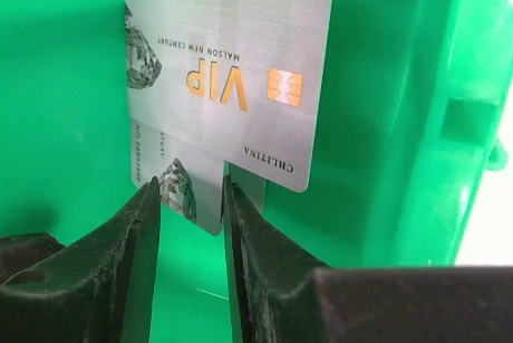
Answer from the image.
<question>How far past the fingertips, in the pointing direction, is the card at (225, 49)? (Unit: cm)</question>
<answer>2.7</answer>
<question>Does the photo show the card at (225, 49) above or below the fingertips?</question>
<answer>above</answer>
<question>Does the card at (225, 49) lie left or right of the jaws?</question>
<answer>right</answer>
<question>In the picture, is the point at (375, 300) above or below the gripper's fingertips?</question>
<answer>below</answer>
